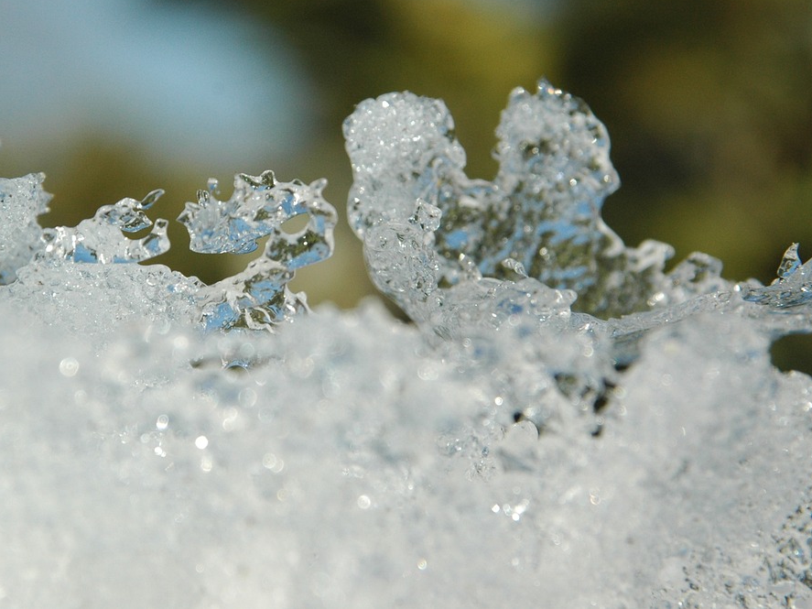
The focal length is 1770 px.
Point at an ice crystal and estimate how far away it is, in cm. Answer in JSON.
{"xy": [244, 235], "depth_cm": 19.4}
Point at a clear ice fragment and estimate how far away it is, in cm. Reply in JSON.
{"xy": [495, 212], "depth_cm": 21.9}
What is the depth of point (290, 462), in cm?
13.6
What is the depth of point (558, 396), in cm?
15.0
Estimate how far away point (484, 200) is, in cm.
21.7
